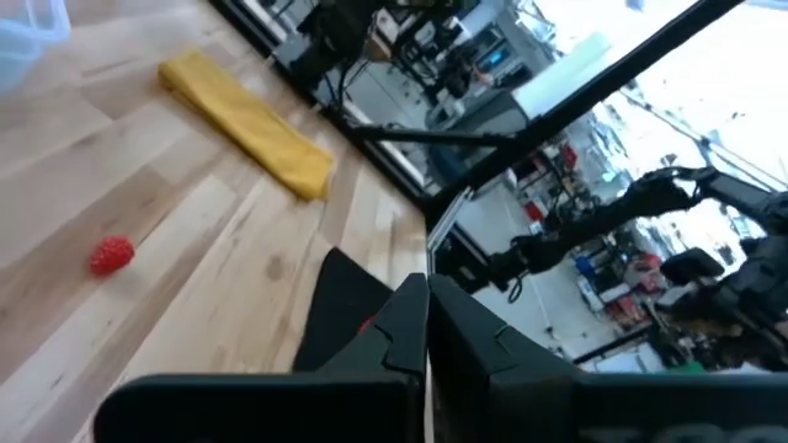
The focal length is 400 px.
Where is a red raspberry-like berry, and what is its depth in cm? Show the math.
Location: (113, 254)
Edge pixels: (98, 244), (121, 267)
Apparent size = √((121 - 98)² + (267 - 244)²) = 33 px
Real size ≈ 2.1 cm
Distance from the camera = focal length · real size / apparent size = 400 · 2.1 / 33 = 25.5 cm
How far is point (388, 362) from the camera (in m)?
0.060
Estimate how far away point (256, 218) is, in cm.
43.2
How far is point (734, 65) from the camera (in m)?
3.804
